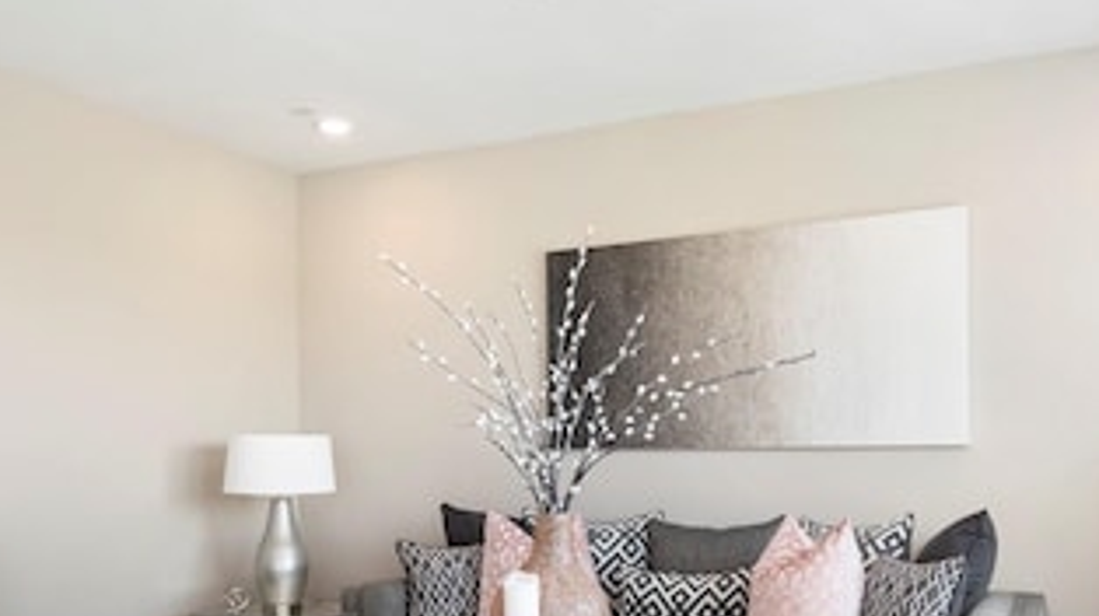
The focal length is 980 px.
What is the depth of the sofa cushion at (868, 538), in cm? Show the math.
Edge pixels: (800, 523), (915, 520)
Real size ~ 38.5 cm
Apparent size = sqrt((915 - 800)**2 + (523 - 520)**2) = 115 px
Depth = focal length * real size / apparent size = 980 * 38.5 / 115 = 328.1 cm
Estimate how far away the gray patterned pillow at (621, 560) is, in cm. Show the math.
Edge pixels: (618, 519), (618, 594)
Real size ~ 27.5 cm
Apparent size = 594 - 519 = 75 px
Depth = focal length * real size / apparent size = 980 * 27.5 / 75 = 359.3 cm
